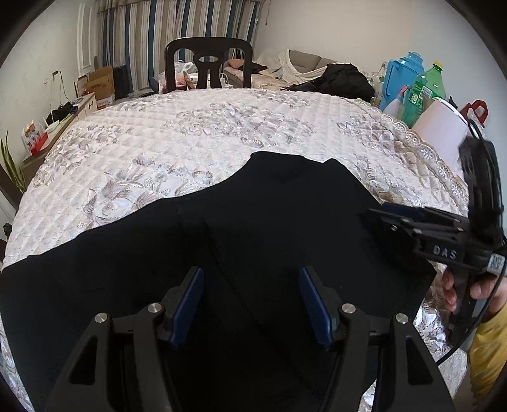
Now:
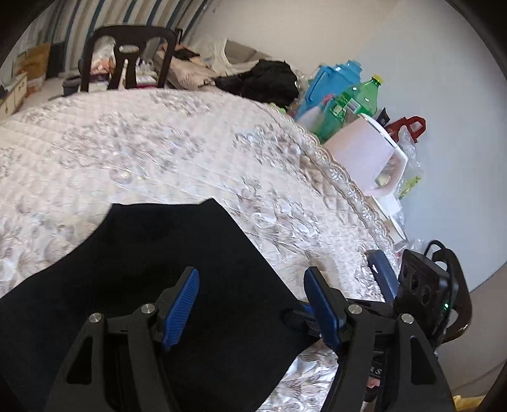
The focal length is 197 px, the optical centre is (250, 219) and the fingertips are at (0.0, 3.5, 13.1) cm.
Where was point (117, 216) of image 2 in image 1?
[264, 163]
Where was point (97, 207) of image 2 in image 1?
[235, 160]
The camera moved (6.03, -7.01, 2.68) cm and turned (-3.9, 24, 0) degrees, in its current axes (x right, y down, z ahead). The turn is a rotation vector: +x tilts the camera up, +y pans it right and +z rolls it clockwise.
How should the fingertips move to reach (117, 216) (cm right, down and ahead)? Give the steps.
Match in image 1: (264, 163)
Lens distortion: large, but it has little effect on this depth
Corrected for the turn = (264, 163) rotated by (3.9, -24, 0) degrees = (178, 144)
Shift in y = 144 - 216 = -72 px
Pixels from centre = 144 - 219 = -75 px
Depth = (focal length * move down - pixels from centre * move ahead) / shift = (197 * (-7.01) - (-75) * 2.68) / (-72) = (-1380.97 - (-201)) / (-72) = -1179.97 / (-72) = 16.4 cm
Right of the camera ~ -13.3 cm
Down from the camera ~ -0.2 cm
Offset = (right, down, depth) - fingertips = (-13.3, -0.2, 16.4) - (0.0, 3.5, 13.1) = (-13.3, -3.7, 3.3) cm
Between the fingers? no
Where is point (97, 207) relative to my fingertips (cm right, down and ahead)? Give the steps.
Match in image 1: (235, 160)
Lens distortion: large, but it has little effect on this depth
Corrected for the turn = (235, 160) rotated by (3.9, -24, 0) degrees = (142, 136)
Shift in y = 136 - 207 = -71 px
Pixels from centre = 136 - 219 = -83 px
Depth = (focal length * move down - pixels from centre * move ahead) / shift = (197 * (-7.01) - (-83) * 2.68) / (-71) = (-1380.97 - (-222.44)) / (-71) = -1158.53 / (-71) = 16.3 cm
Right of the camera ~ -16.4 cm
Down from the camera ~ -1.3 cm
Offset = (right, down, depth) - fingertips = (-16.4, -1.3, 16.3) - (0.0, 3.5, 13.1) = (-16.4, -4.8, 3.2) cm
Between the fingers? no
